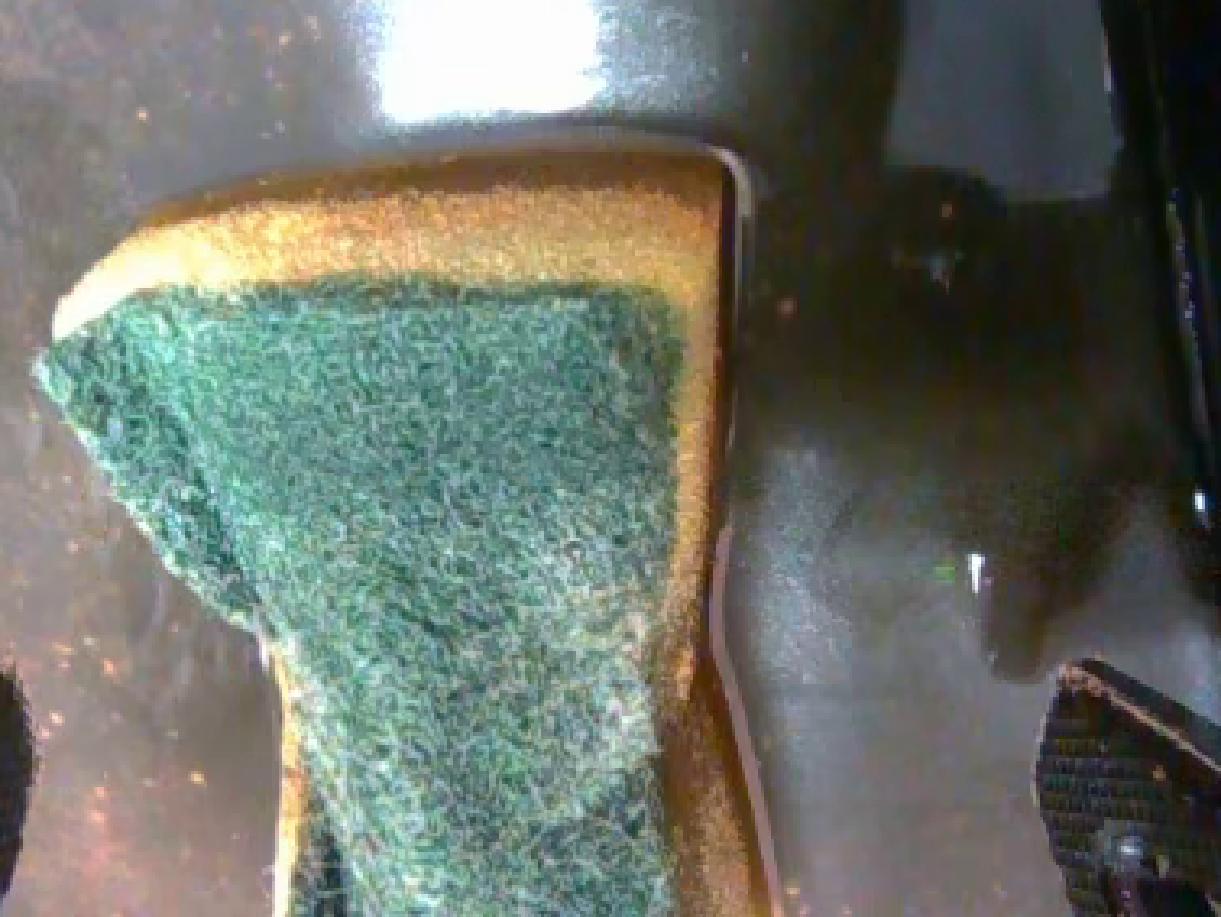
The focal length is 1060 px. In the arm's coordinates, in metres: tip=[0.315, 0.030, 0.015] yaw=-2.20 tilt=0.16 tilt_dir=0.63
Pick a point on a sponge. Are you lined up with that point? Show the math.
Sponge: at (380, 371)
Going straight down, the gripper lands at: (529, 715)
Gap right in the image ≈ -0.011 m
Gap up in the image ≈ 0.034 m
Image right, in the arm's axes = (cos(yaw), sin(yaw)) = (cos(-2.20), sin(-2.20)) = (-0.589, -0.808)
Image up, in the arm's axes = (-sin(yaw), cos(yaw)) = (0.808, -0.589)
Move = gap right × image right + gap up × image up = -0.011 × (-0.589, -0.808) + 0.034 × (0.808, -0.589) = (0.034, -0.011) m
Target = tip + move = (0.315, 0.030) + (0.034, -0.011) = (0.349, 0.019) m
Distance to move = √(0.034² + (-0.011)²) = 0.036 m
Lined up (within 0.02 m)? 0.036 ≥ 0.02, so no
